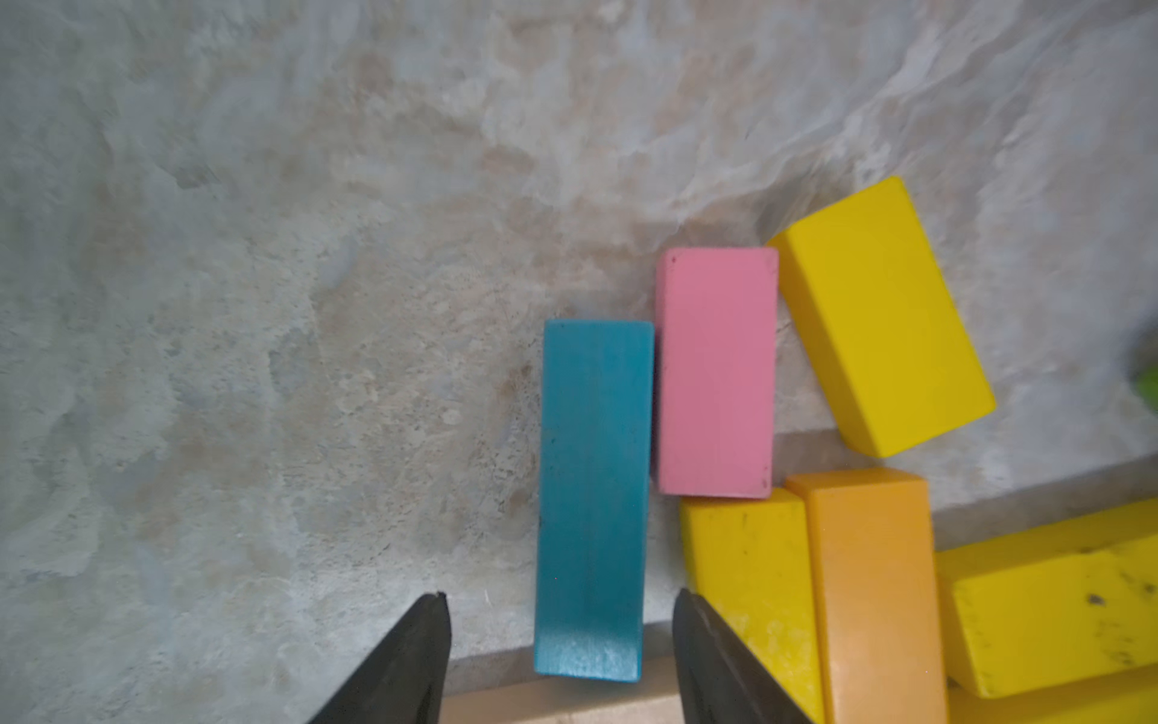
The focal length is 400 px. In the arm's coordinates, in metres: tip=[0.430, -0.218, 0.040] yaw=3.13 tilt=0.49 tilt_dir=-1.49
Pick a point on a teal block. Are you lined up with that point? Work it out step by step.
Teal block: at (593, 501)
Where the gripper would land: (565, 586)
Gap right in the image ≈ 0.007 m
Gap up in the image ≈ 0.021 m
Image right, in the arm's axes = (cos(yaw), sin(yaw)) = (cos(3.13), sin(3.13)) = (-1.000, 0.012)
Image up, in the arm's axes = (-sin(yaw), cos(yaw)) = (-0.012, -1.000)
Move = gap right · image right + gap up · image up = 0.007 · (-1.000, 0.012) + 0.021 · (-0.012, -1.000) = (-0.007, -0.021) m
Target = tip + move = (0.430, -0.218) + (-0.007, -0.021) = (0.423, -0.239) m
Distance to move = √((-0.007)² + (-0.021)²) = 0.022 m
Lined up (within 0.02 m)? 0.022 ≥ 0.02, so no
